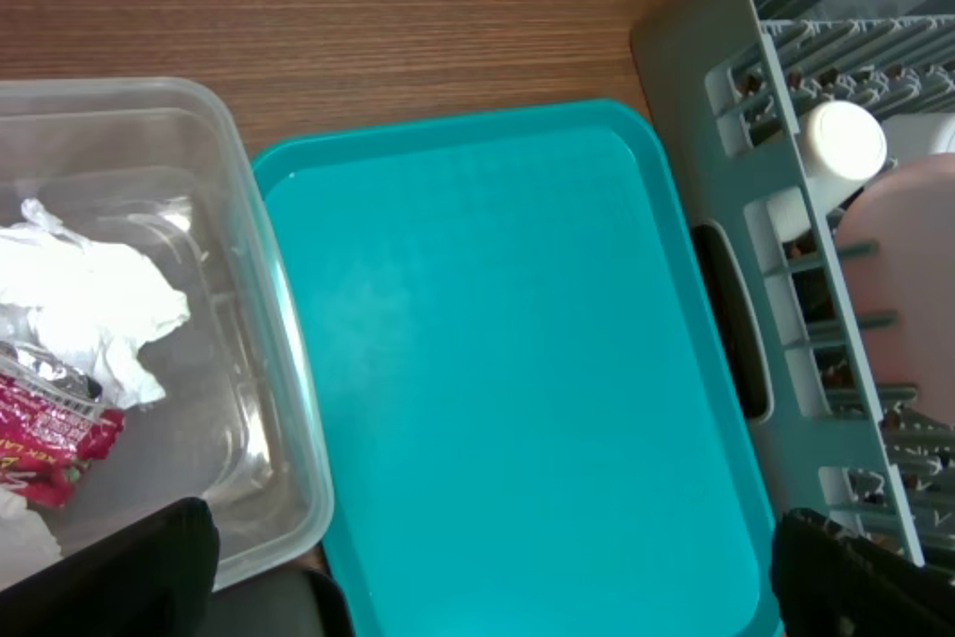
Operator: Need depth of the red wrapper at 11,422 from the camera. Use a full sentence.
Robot: The estimated depth of the red wrapper at 11,422 from the camera is 22.9 cm.
Operator: Measure the sideways offset of the red wrapper at 11,422 from the jaws. Use a full sentence.
Robot: The off-center distance of the red wrapper at 11,422 from the gripper centerline is 19.3 cm left.
